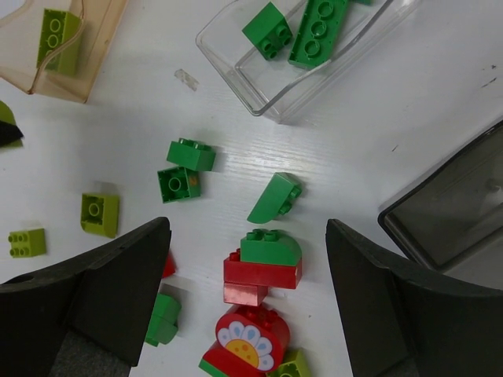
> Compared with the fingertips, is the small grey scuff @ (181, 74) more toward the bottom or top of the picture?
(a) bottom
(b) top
(b)
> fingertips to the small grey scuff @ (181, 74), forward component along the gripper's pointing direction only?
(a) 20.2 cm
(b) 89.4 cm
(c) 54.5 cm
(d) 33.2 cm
(a)
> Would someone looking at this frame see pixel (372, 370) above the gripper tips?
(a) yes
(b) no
(b)
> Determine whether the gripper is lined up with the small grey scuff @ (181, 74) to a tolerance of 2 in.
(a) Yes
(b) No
(b)
